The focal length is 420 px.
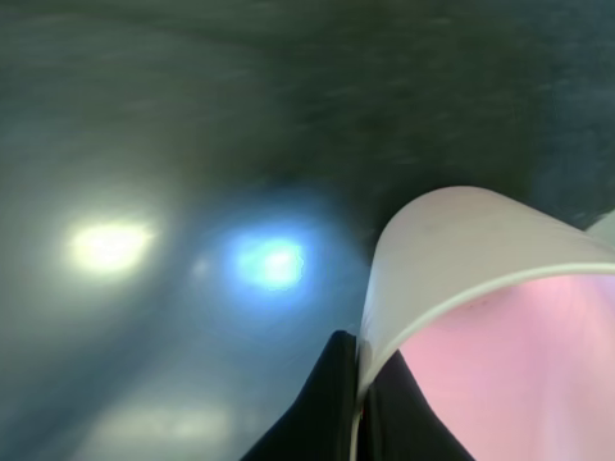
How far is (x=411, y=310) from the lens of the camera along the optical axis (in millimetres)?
81

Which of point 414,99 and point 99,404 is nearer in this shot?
point 414,99

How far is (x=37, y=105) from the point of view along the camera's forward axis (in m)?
0.13

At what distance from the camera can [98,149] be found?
13.4 cm

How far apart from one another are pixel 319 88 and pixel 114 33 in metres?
0.06

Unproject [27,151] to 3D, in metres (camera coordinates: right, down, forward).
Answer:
(-0.085, -0.024, 0.132)

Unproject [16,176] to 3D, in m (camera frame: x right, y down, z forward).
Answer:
(-0.090, -0.017, 0.134)

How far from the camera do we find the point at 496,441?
126 millimetres

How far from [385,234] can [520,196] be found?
0.06 meters

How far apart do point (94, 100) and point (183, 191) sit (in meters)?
0.04

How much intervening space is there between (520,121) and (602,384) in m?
0.09

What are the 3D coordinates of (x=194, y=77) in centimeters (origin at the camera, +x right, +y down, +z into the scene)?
(-3.5, -4.7, 13.0)

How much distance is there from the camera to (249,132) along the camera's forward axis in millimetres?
138

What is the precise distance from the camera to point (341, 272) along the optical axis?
15.9cm

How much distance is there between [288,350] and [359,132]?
8.9 centimetres

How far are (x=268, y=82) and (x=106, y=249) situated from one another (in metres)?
0.08

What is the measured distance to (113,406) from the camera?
16.7 centimetres

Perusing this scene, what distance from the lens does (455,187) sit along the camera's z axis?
15.3 centimetres

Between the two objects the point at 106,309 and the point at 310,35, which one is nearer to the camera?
the point at 310,35

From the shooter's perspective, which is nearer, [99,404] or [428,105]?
[428,105]

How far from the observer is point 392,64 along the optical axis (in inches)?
5.34
